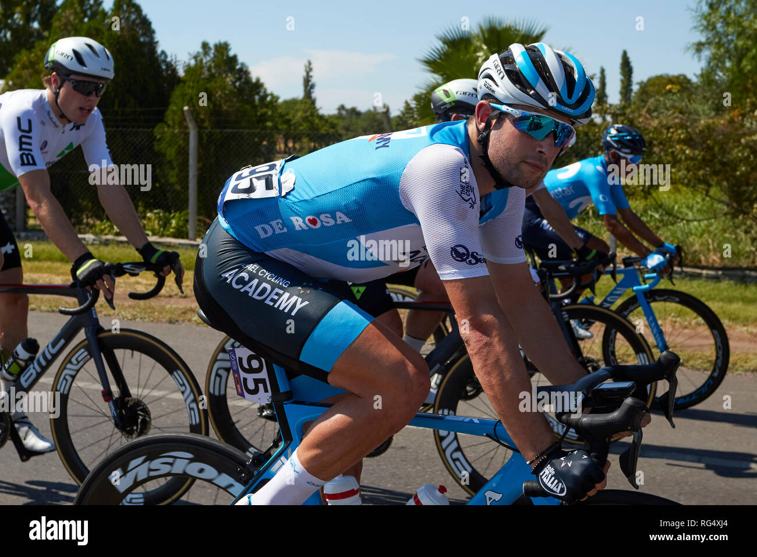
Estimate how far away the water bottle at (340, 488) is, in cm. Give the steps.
Edge pixels: (323, 490), (360, 490)
Physical span ~ 12.7 cm
Span in pixels = 360 - 323 = 37 px
Focal length ~ 780 px
Depth = focal length * physical span / span in pixels = 780 * 12.7 / 37 = 267.7 cm
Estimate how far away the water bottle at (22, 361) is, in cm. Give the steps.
Edge pixels: (35, 339), (5, 379)
Physical span ~ 27.1 cm
Span in pixels = sqrt((35 - 5)**2 + (379 - 339)**2) = 50 px
Depth = focal length * physical span / span in pixels = 780 * 27.1 / 50 = 422.8 cm
